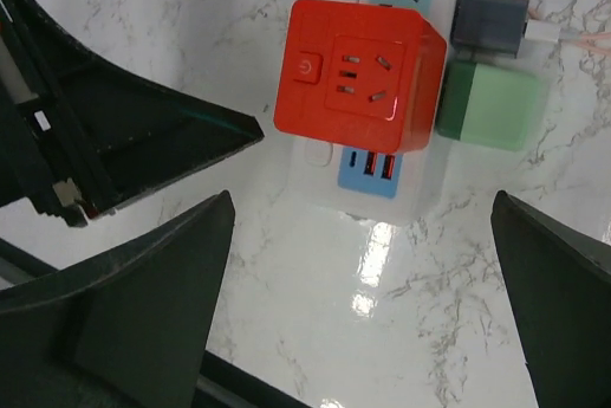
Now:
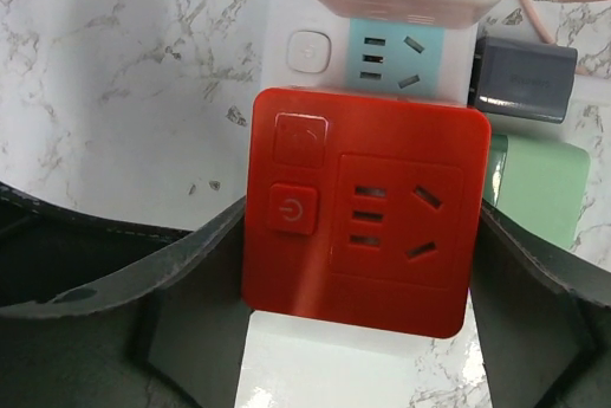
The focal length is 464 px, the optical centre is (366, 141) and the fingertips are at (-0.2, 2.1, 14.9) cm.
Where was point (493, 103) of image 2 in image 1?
[466, 38]
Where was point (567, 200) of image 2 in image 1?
[520, 111]
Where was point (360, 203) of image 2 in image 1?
[344, 66]
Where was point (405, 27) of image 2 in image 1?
out of view
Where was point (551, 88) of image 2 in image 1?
[508, 27]
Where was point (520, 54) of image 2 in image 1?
[488, 4]
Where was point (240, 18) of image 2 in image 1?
out of view
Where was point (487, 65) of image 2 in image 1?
[463, 12]
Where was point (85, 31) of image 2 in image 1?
out of view
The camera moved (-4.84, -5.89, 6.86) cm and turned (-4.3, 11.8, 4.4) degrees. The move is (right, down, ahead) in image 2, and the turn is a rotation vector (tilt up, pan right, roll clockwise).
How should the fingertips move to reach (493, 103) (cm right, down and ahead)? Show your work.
In image 1: (466, 38)
Lens distortion: small
With the camera's turn undone = (466, 38) rotated by (4.3, -11.8, -4.4) degrees = (361, 0)
Parallax in x = 361 - 493 = -132 px
Pixels from centre = 361 - 366 = -5 px
Depth = (focal length · move right - pixels from centre · move ahead) / parallax = (464 · (-4.84) - (-5) · 6.86) / (-132) = (-2245.76 - (-34.3)) / (-132) = -2211.46 / (-132) = 16.8 cm
Right of the camera = (x - centre x) · depth / focal length = (493 - 366) · 16.8 / 464 = 4.6 cm
Down from the camera = (y - centre y) · depth / focal length = (103 - 141) · 16.8 / 464 = -1.4 cm
From the fingertips = (right, down, depth) - fingertips = (4.6, -1.4, 16.8) - (-0.2, 2.1, 14.9) = (4.8, -3.5, 1.9) cm
Between the fingers? no
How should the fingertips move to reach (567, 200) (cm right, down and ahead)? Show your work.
In image 1: (520, 111)
Lens distortion: small
With the camera's turn undone = (520, 111) rotated by (4.3, -11.8, -4.4) degrees = (416, 70)
Parallax in x = 416 - 567 = -151 px
Pixels from centre = 416 - 366 = 50 px
Depth = (focal length · move right - pixels from centre · move ahead) / parallax = (464 · (-4.84) - 50 · 6.86) / (-151) = (-2245.76 - 343) / (-151) = -2588.76 / (-151) = 17.1 cm
Right of the camera = (x - centre x) · depth / focal length = (567 - 366) · 17.1 / 464 = 7.4 cm
Down from the camera = (y - centre y) · depth / focal length = (200 - 141) · 17.1 / 464 = 2.2 cm
From the fingertips = (right, down, depth) - fingertips = (7.4, 2.2, 17.1) - (-0.2, 2.1, 14.9) = (7.6, 0.1, 2.2) cm
Between the fingers? no
